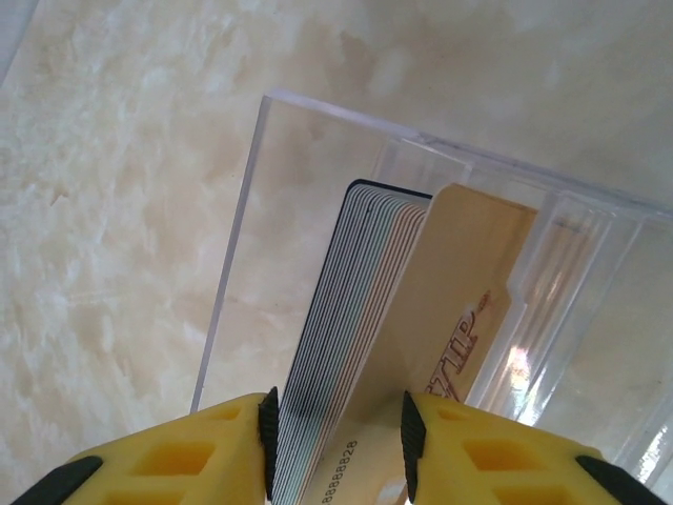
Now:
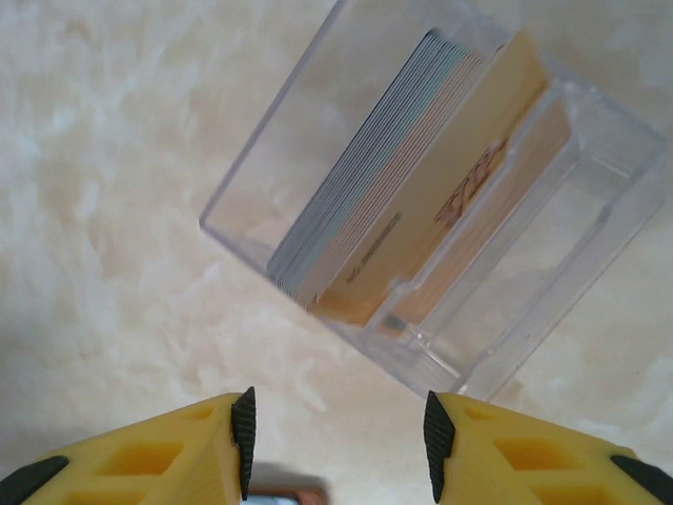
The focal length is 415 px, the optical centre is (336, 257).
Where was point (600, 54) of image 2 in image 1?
[461, 17]
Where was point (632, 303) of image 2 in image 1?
[611, 288]
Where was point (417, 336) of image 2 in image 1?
hidden
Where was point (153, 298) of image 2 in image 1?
[174, 406]
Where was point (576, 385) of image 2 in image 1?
[583, 406]
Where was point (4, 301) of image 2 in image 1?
[83, 435]
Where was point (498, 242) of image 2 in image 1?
hidden
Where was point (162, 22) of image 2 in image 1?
[107, 161]
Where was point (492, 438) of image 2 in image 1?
on the gripper
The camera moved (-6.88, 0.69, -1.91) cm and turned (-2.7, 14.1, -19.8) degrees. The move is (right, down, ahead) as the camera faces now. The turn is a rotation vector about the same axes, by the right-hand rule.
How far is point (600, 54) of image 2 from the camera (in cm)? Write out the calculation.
Match in image 1: (461, 17)
Lens distortion: small
Without the rotation = (461, 17) rotated by (2.7, -14.1, 19.8) degrees = (432, 45)
Parallax in x = 432 - 600 = -168 px
Pixels from centre = 432 - 336 = 96 px
Depth = (focal length × move right - pixels from centre × move ahead) / parallax = (415 × (-6.88) - 96 × (-1.91)) / (-168) = (-2855.2 - (-183.36)) / (-168) = -2671.84 / (-168) = 15.9 cm
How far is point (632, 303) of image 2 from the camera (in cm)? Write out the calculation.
Match in image 1: (611, 288)
Lens distortion: small
Without the rotation = (611, 288) rotated by (2.7, -14.1, 19.8) degrees = (463, 331)
Parallax in x = 463 - 632 = -169 px
Pixels from centre = 463 - 336 = 127 px
Depth = (focal length × move right - pixels from centre × move ahead) / parallax = (415 × (-6.88) - 127 × (-1.91)) / (-169) = (-2855.2 - (-242.57)) / (-169) = -2612.63 / (-169) = 15.5 cm
